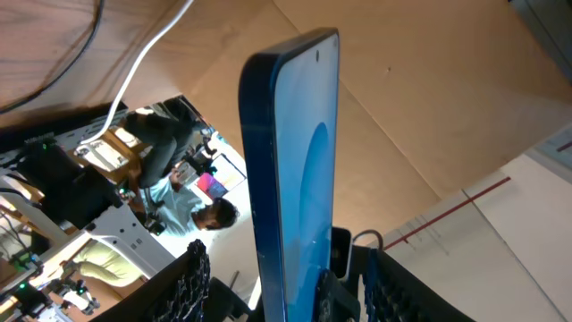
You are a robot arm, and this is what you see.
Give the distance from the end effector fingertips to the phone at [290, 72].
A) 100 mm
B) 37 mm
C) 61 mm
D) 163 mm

C

